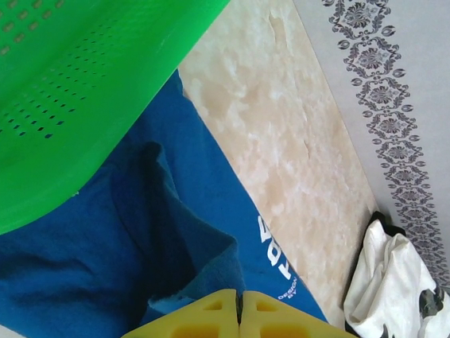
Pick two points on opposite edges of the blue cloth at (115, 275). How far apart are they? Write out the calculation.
Physical span: about 21.4 cm
Edge pixels: (21, 333), (248, 196)
Apparent span = sqrt((248 - 21)^2 + (333 - 196)^2) = 265 px
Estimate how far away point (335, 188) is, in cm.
50.1
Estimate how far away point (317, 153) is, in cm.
45.1
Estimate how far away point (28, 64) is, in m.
0.181
